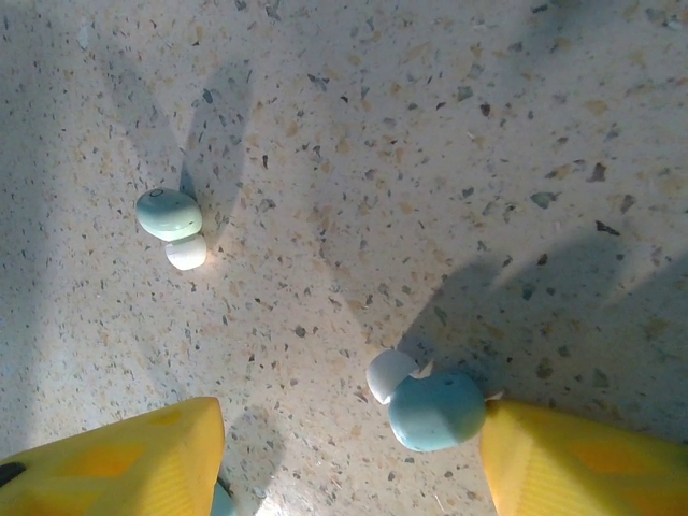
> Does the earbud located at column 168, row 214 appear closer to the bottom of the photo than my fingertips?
no
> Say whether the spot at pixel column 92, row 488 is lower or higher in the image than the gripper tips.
lower
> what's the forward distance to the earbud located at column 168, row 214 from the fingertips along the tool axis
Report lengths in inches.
1.9 in
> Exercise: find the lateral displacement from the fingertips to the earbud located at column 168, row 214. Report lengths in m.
0.053 m to the left
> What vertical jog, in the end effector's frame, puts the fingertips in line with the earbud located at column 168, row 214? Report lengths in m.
0.031 m up
